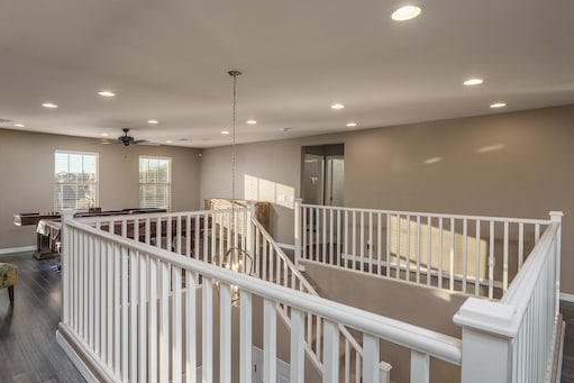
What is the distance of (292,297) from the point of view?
107 centimetres

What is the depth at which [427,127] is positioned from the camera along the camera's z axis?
18.3 feet

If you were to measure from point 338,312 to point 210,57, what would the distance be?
7.52ft

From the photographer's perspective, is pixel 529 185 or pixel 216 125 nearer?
pixel 529 185

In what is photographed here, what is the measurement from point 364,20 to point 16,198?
24.1ft

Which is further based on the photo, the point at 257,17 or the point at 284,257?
the point at 284,257

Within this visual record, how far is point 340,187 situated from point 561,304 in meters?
4.27

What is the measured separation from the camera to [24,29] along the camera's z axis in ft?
6.74

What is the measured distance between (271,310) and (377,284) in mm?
3454

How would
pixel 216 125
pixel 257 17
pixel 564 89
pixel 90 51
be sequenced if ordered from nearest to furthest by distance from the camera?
pixel 257 17 → pixel 90 51 → pixel 564 89 → pixel 216 125

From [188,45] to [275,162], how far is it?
215 inches

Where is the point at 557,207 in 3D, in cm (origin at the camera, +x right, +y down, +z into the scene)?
(353, 20, 455)

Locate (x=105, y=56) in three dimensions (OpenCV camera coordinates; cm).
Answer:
(-148, -109, 254)

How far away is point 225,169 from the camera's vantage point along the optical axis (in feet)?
29.2

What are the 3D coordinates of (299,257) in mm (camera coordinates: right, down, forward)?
(174, 1028, 5118)

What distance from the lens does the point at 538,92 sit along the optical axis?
3.78 meters

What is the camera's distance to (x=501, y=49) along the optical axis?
99.7 inches

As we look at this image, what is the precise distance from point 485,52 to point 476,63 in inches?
9.3

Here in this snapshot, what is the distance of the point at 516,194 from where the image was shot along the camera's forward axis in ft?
15.9

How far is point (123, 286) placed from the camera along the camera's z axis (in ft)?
6.47

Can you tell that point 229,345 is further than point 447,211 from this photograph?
No

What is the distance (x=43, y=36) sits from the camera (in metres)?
2.16

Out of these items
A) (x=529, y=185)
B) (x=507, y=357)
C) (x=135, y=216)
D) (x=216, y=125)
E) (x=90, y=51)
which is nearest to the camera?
(x=507, y=357)
